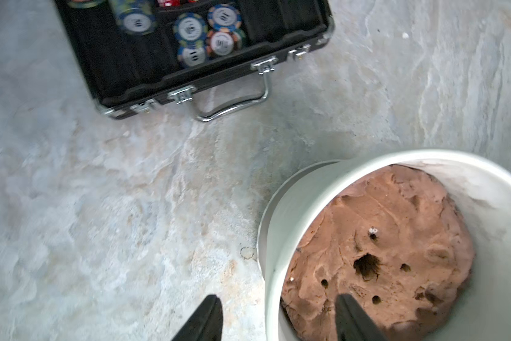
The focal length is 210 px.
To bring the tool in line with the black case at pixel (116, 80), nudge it left.
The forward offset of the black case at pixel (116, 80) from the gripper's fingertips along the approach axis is 21.7 cm.
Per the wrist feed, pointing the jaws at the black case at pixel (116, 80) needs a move up.
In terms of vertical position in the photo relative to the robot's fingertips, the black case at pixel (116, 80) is further up.
